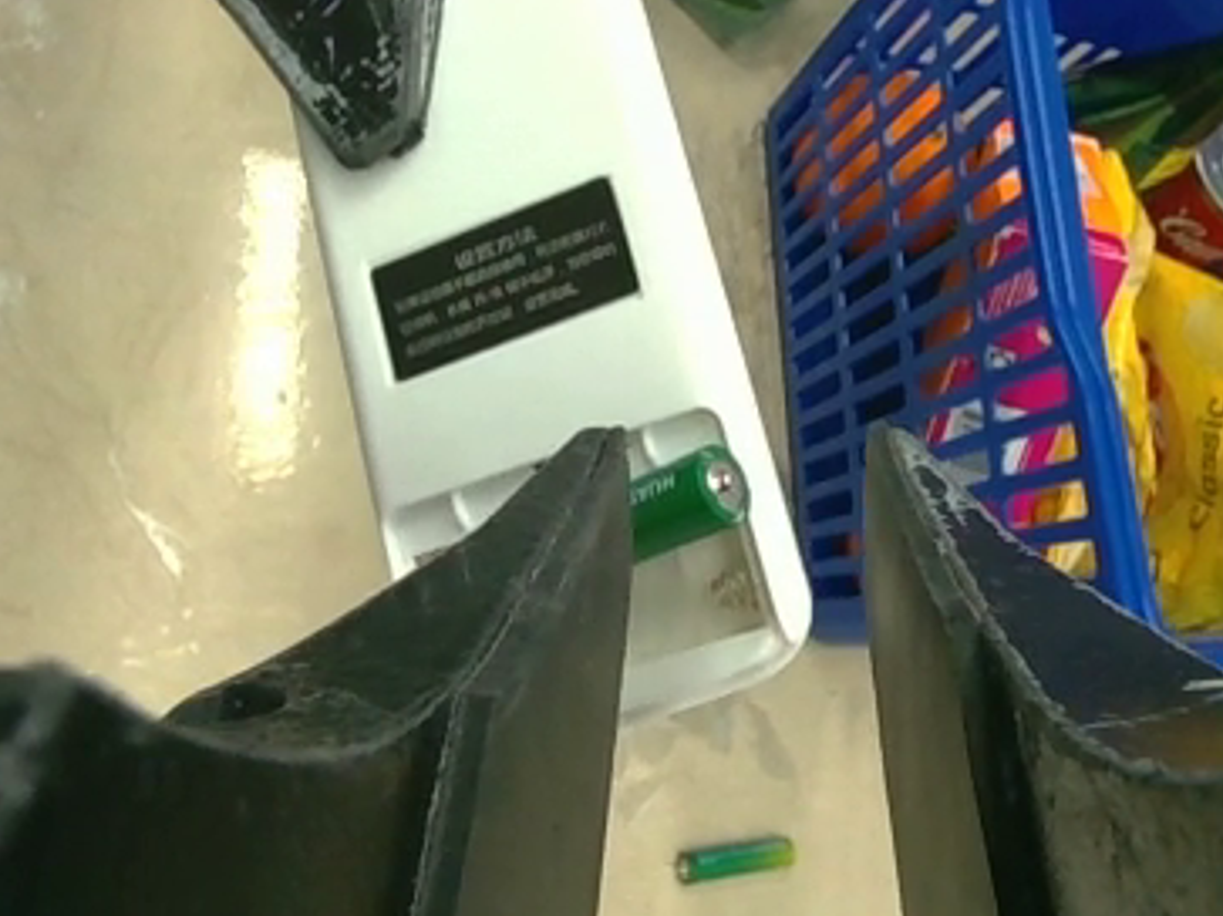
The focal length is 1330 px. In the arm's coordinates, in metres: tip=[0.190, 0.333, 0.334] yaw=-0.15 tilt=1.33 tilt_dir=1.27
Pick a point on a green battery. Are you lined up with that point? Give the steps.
Green battery: at (702, 493)
Spot straight below the gripper: (694, 477)
Gap right in the image ≈ 0.001 m
Gap up in the image ≈ -0.002 m
Image right, in the arm's axes = (cos(yaw), sin(yaw)) = (cos(-0.15), sin(-0.15)) = (0.989, -0.149)
Image up, in the arm's axes = (-sin(yaw), cos(yaw)) = (0.149, 0.989)
Move = gap right × image right + gap up × image up = 0.001 × (0.989, -0.149) + (-0.002) × (0.149, 0.989) = (0.001, -0.002) m
New position = tip + move = (0.190, 0.333) + (0.001, -0.002) = (0.191, 0.331) m
Distance to move = √(0.001² + (-0.002)²) = 0.002 m
Lined up (within 0.02 m)? 0.002 < 0.02, so yes
